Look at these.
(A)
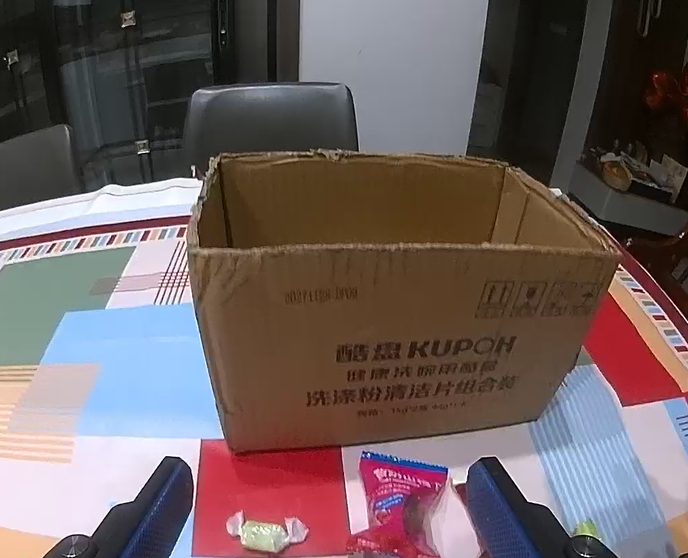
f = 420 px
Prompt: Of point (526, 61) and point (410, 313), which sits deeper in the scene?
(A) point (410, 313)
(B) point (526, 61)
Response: (B)

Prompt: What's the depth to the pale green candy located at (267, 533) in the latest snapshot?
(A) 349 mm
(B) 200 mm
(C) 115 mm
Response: (B)

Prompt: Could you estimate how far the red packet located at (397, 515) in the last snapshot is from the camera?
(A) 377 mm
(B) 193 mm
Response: (B)

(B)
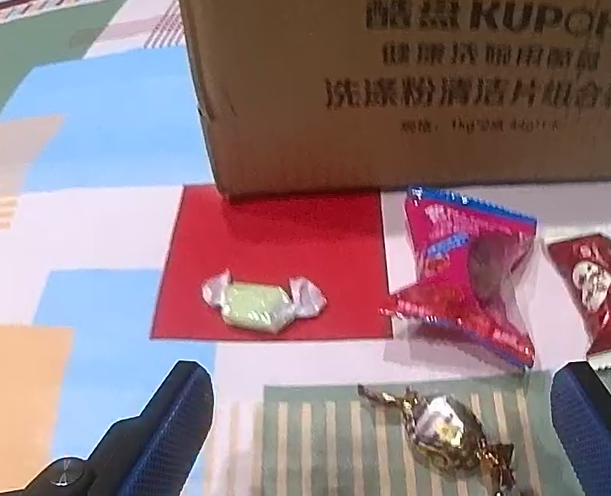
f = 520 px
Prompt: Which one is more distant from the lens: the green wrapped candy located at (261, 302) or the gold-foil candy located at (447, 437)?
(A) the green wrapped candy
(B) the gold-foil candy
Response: (A)

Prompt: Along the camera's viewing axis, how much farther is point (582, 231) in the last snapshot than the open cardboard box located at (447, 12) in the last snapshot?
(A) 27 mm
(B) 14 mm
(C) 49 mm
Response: (C)

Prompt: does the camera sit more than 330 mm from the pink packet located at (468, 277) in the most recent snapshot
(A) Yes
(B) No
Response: (B)

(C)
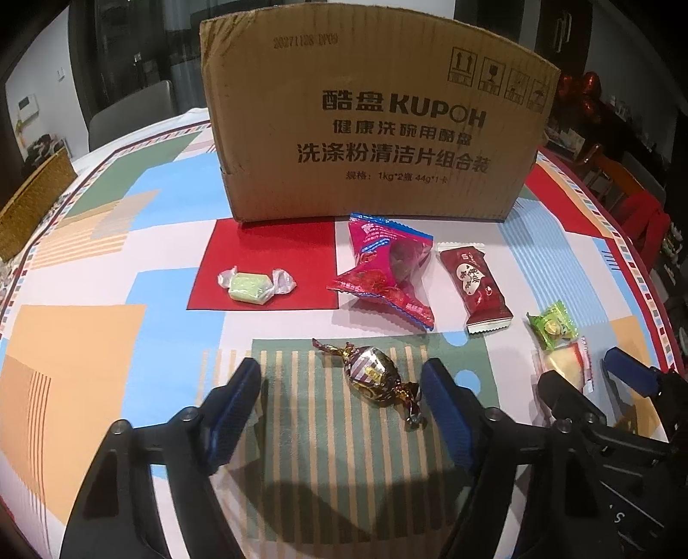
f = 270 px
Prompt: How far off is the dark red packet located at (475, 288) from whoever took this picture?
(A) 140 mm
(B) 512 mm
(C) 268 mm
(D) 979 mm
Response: (A)

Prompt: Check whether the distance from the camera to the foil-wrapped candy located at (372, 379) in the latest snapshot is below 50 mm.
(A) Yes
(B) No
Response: (B)

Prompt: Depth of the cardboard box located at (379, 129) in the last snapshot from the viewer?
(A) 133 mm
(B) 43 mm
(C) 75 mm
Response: (A)

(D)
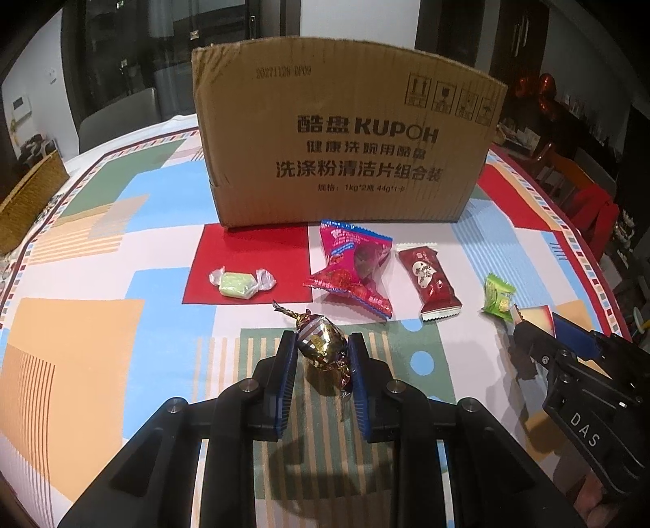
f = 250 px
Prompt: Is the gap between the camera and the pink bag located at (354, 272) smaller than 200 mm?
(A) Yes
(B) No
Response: (A)

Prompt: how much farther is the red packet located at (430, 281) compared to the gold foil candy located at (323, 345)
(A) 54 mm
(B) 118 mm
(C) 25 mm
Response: (A)

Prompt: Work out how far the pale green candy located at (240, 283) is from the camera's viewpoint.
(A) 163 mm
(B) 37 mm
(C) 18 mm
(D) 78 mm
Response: (A)

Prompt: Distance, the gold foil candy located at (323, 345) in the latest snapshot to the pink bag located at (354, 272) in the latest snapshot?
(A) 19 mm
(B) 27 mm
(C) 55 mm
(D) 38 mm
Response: (C)

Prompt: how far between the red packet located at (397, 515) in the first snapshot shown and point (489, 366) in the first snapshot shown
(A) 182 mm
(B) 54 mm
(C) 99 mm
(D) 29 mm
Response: (C)

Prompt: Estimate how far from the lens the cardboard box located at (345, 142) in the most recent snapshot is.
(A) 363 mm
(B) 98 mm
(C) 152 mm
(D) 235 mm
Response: (C)

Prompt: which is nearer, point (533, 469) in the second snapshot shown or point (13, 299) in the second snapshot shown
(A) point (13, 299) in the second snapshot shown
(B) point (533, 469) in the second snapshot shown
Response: (B)

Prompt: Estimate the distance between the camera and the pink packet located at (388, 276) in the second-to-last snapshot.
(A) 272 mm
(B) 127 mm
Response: (B)

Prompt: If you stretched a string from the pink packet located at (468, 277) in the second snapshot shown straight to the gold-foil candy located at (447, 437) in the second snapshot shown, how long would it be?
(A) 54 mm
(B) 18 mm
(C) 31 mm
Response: (A)

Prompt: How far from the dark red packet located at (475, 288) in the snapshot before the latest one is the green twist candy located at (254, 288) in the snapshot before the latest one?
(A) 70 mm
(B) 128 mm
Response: (B)

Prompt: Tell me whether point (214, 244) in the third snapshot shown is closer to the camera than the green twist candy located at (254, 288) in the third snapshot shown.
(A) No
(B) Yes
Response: (A)

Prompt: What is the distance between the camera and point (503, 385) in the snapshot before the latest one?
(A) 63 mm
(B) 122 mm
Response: (B)

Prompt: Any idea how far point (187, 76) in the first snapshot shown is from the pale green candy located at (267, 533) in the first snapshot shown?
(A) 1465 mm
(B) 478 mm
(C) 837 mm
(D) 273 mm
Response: (A)

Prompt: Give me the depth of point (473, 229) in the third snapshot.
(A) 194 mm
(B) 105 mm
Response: (A)

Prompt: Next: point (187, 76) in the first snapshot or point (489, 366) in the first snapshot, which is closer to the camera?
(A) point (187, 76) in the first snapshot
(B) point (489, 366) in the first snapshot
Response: (B)

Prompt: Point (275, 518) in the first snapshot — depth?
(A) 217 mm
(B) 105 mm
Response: (A)

